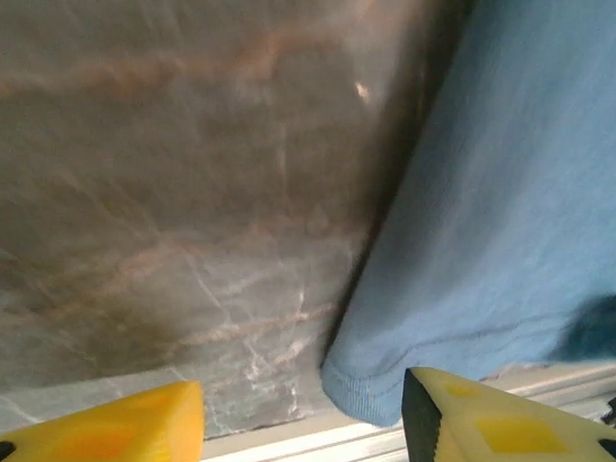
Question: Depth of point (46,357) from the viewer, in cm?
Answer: approximately 8.5 cm

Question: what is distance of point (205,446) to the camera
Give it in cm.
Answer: approximately 13.9 cm

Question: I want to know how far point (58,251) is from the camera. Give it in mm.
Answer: approximately 68 mm

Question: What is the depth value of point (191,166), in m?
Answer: approximately 0.065 m

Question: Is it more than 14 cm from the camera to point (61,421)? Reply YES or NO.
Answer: NO

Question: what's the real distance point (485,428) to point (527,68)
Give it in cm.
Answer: approximately 5.6 cm

